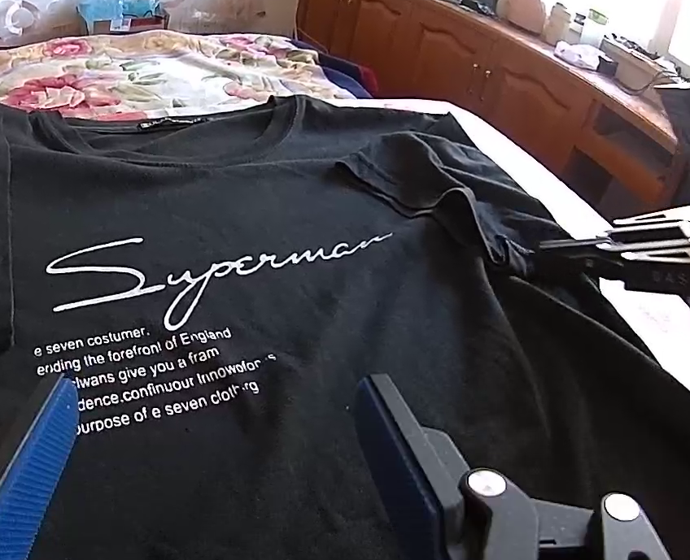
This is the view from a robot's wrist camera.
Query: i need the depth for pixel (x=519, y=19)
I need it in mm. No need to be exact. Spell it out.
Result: One thousand six hundred two millimetres.
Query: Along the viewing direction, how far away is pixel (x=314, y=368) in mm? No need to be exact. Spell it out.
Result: Two hundred twenty-eight millimetres.
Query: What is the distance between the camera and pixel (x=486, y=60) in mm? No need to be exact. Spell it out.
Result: One thousand four hundred eighty-eight millimetres.
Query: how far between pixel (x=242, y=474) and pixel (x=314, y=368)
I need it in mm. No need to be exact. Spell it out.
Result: Sixty-three millimetres.
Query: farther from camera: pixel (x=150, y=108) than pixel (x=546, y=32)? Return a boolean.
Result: False
